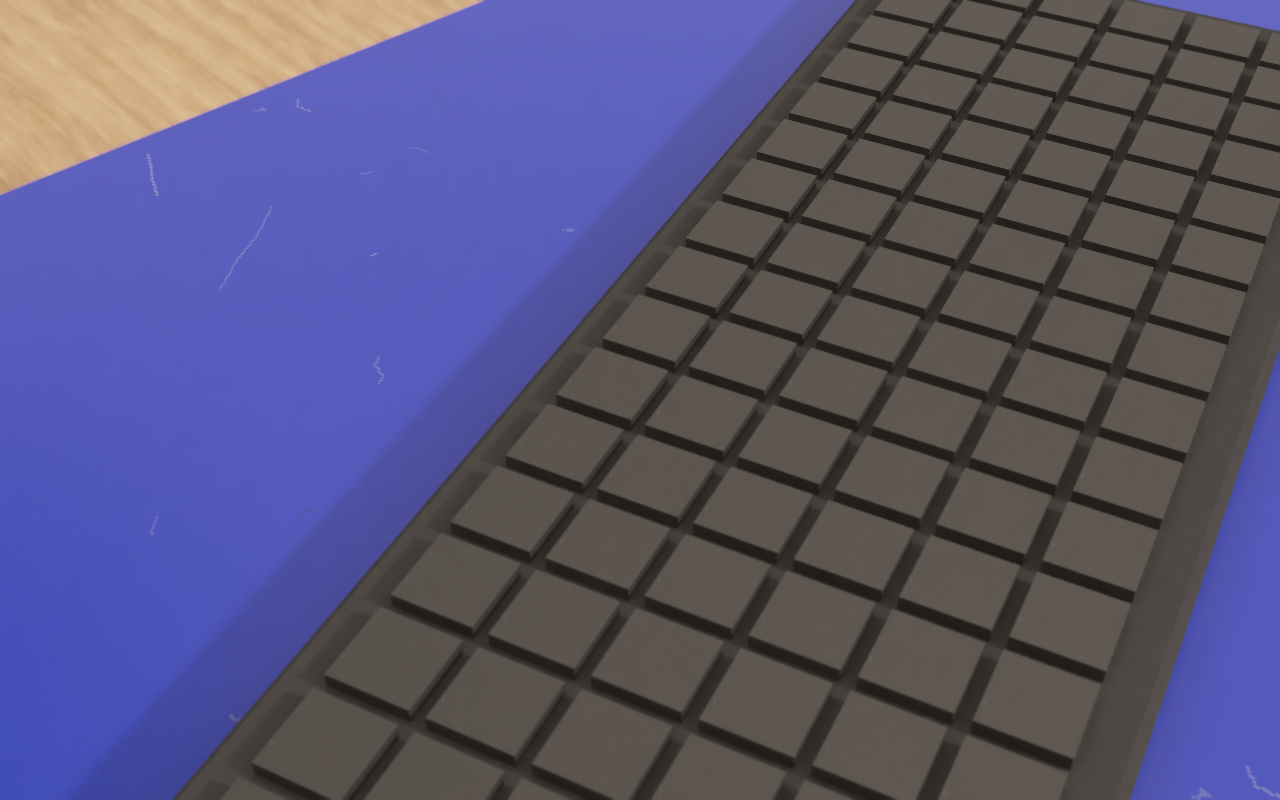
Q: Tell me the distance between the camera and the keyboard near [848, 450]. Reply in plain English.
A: Relative to the camera, the keyboard near [848, 450] sits at a depth of 30.3 centimetres.
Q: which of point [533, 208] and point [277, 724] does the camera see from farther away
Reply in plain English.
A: As for point [533, 208] and point [277, 724], the farther away is point [533, 208].
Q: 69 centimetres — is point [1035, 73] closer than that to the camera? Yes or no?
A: Yes.
